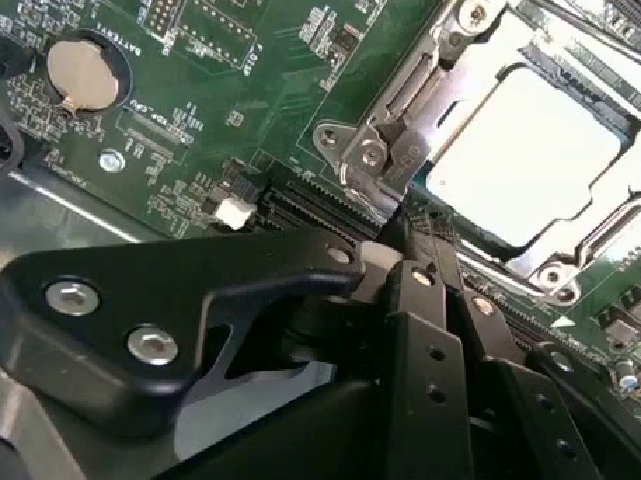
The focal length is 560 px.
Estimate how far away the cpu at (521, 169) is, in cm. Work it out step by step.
Real span ≈ 4.3 cm
Endpoints: (478, 225), (575, 101)
Span in pixels = √((575 - 478)² + (225 - 101)²) = 157 px
Depth = focal length × real span / span in pixels = 560 × 4.3 / 157 = 15.3 cm
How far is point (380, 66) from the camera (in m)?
0.150
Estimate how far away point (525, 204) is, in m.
0.161
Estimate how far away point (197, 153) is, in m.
0.170
